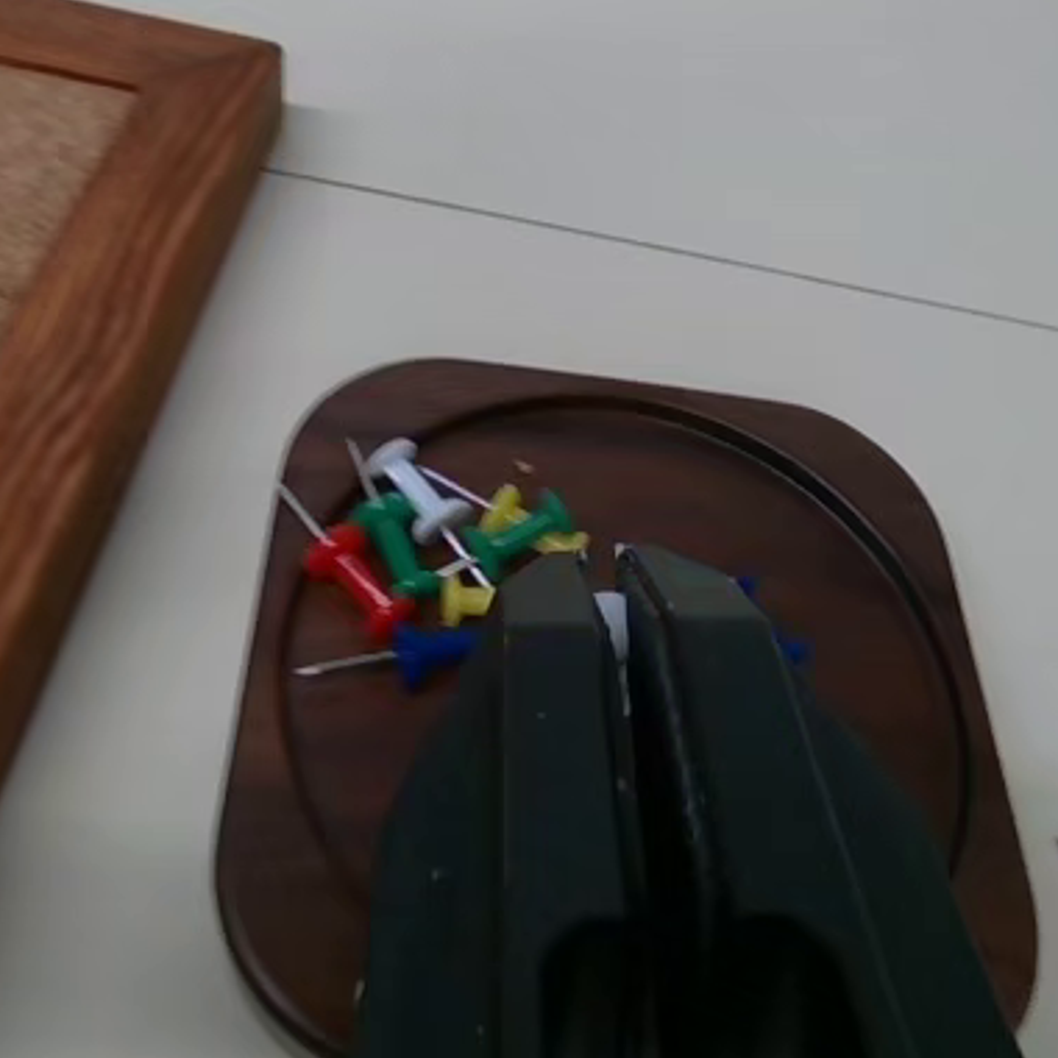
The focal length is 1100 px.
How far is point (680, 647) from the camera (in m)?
0.075
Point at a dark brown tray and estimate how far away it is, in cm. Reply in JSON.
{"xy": [772, 494], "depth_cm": 15.4}
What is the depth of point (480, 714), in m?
0.073
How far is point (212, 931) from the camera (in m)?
0.116
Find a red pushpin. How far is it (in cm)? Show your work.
Pixel: (332, 558)
Edge pixels: (285, 503), (403, 622)
Size in pixels = √((403 - 285)² + (622 - 503)²) = 168 px
Physical size ≈ 2.2 cm
Depth = focal length · physical size / size in pixels = 1100 · 2.2 / 168 = 14.4 cm
